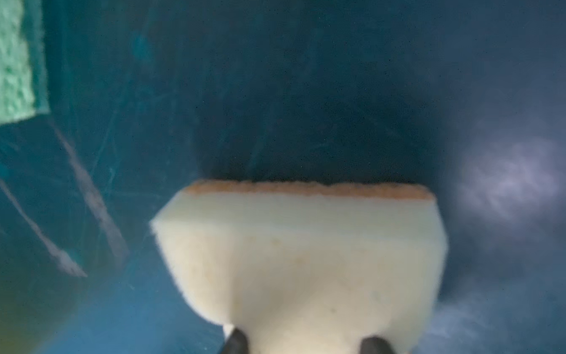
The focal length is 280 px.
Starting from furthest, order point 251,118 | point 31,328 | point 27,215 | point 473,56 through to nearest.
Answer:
point 31,328 → point 27,215 → point 251,118 → point 473,56

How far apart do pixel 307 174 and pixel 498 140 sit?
4.7 centimetres

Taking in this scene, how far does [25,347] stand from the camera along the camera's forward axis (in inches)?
7.94

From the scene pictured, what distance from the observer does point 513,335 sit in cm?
8.1

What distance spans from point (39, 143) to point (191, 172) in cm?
6.6

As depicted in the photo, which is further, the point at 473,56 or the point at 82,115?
the point at 82,115

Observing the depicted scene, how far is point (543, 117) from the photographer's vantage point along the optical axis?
0.058 metres

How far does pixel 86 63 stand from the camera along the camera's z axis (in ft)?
0.296

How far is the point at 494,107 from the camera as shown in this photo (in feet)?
0.197

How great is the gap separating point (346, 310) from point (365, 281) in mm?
10

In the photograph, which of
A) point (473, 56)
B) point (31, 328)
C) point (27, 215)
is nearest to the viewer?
point (473, 56)

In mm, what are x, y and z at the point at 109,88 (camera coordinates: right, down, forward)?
(-54, -26, 91)

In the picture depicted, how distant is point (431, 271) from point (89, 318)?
0.172m

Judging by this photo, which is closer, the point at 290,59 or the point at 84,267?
the point at 290,59

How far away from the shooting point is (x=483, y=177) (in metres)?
0.067

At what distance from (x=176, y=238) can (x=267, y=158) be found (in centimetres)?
3.2

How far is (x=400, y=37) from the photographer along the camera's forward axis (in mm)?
61

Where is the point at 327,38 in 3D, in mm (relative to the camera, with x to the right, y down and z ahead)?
(10, -30, 65)

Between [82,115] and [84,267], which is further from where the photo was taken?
[84,267]

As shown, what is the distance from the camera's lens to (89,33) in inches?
3.36

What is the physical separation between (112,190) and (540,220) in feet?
0.441

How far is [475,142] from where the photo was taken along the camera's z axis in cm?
6.4

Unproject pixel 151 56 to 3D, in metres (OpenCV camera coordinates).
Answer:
(-0.037, -0.032, 0.082)
